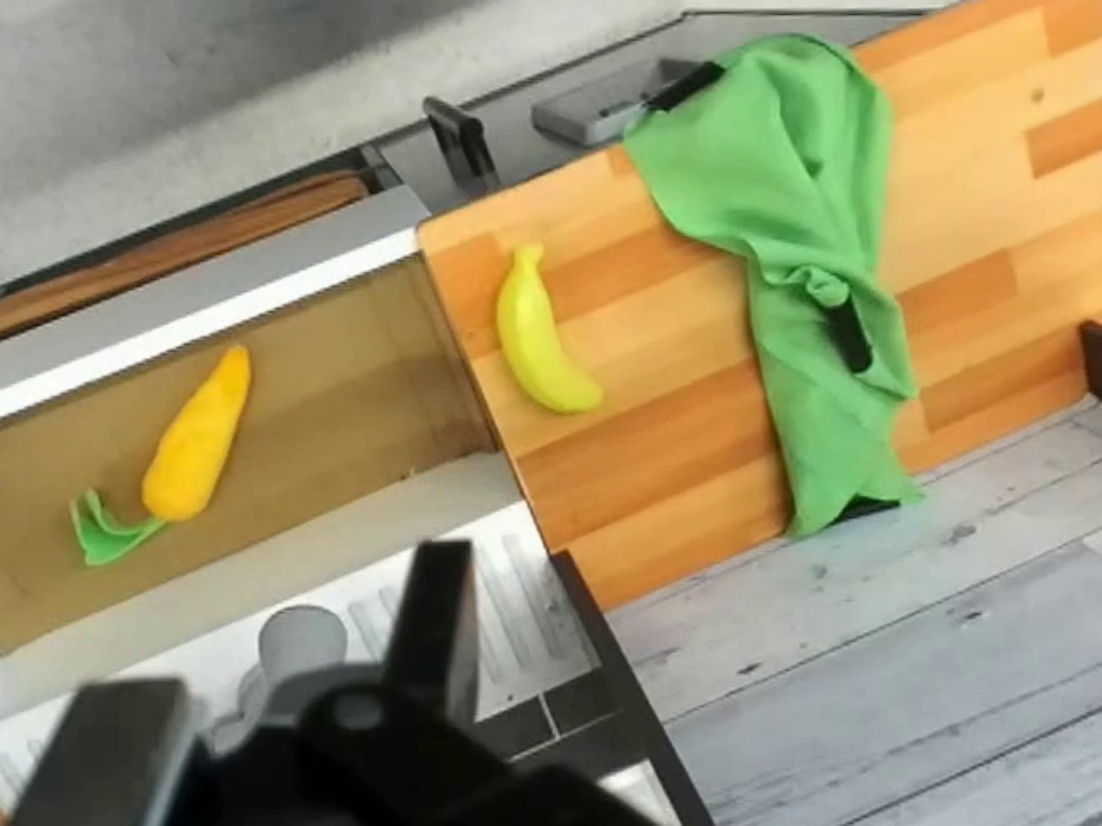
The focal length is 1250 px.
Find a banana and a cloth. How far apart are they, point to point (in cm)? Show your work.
Banana: at (539, 333), depth ~ 63.9 cm
Cloth: at (825, 230), depth ~ 64.1 cm
Difference in the image plane ~ 15.6 cm
Depth difference = 64.1 - 63.9 = 0.2 cm
Total distance = sqrt(difference in the image plane**2 + depth difference**2) = sqrt(15.6**2 + 0.2**2) = 15.6 cm
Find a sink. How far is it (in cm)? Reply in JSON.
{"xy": [113, 349], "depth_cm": 67.3}
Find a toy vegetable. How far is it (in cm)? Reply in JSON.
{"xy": [196, 442], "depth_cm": 70.2}
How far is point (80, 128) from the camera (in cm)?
113.1
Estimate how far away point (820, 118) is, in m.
0.627
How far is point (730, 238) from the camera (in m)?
0.648
